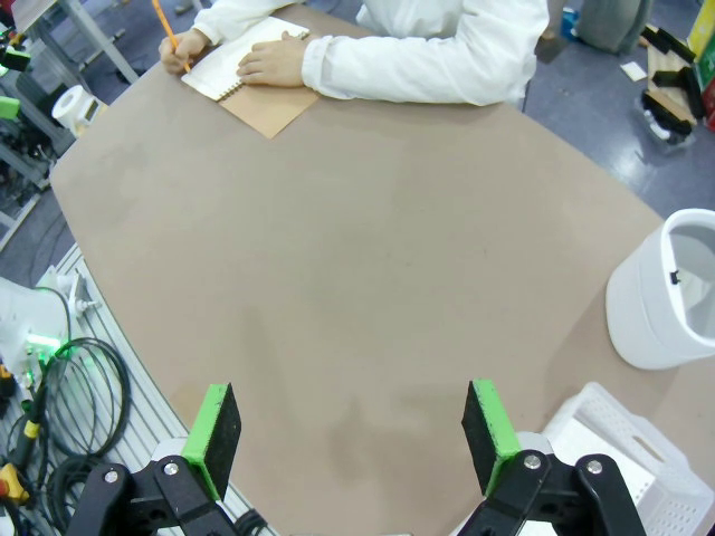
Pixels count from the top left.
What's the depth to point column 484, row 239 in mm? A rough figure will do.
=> approx. 453 mm
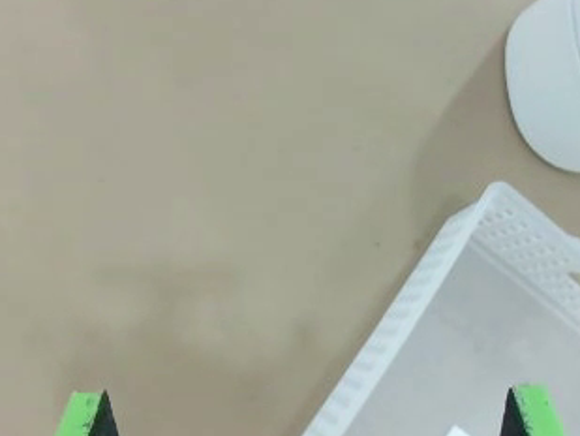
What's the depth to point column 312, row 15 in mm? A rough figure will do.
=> approx. 439 mm
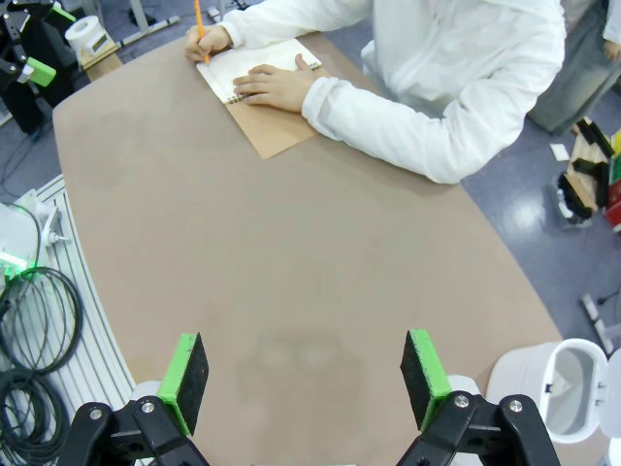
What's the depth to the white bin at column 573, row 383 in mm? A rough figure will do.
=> approx. 383 mm
